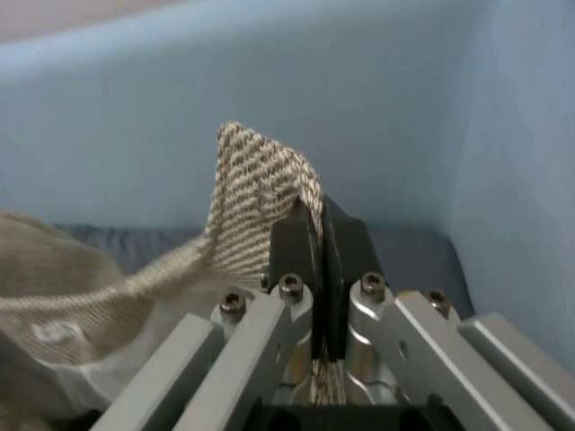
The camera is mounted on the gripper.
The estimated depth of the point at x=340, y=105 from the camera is 54.5 cm.
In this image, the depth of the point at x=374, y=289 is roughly 8.8 cm.
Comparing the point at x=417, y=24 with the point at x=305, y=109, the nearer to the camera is the point at x=417, y=24.
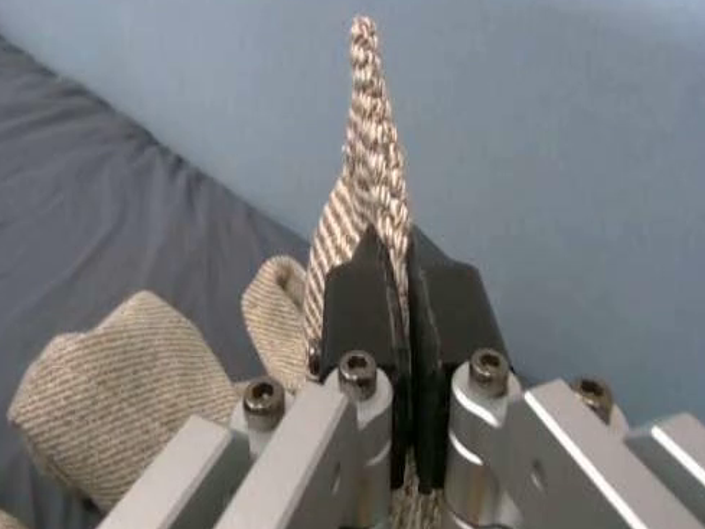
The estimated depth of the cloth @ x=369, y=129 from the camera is 14.7 cm.
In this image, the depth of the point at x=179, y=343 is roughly 41.8 cm.
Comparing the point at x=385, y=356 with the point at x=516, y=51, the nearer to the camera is the point at x=385, y=356.
